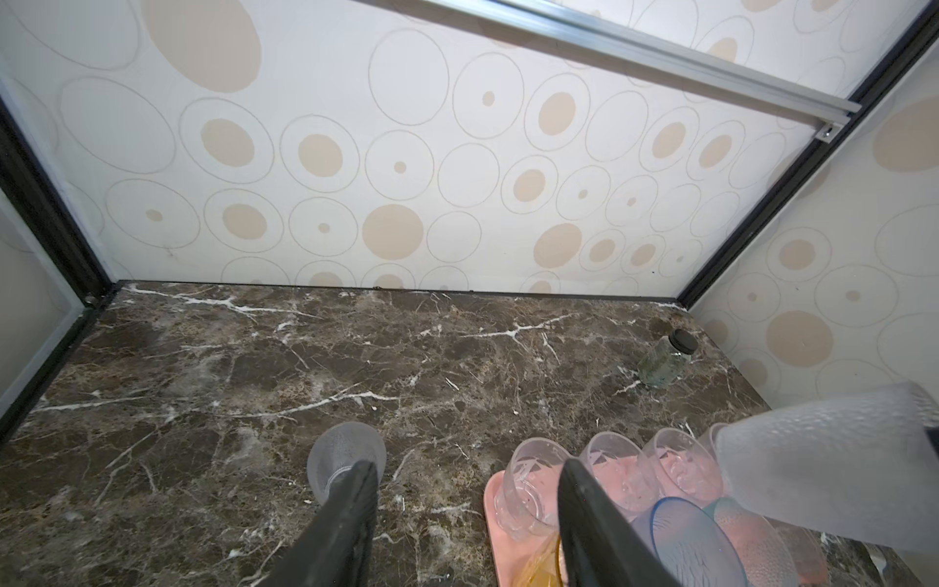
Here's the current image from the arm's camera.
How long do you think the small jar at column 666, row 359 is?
Probably 11.1 centimetres.
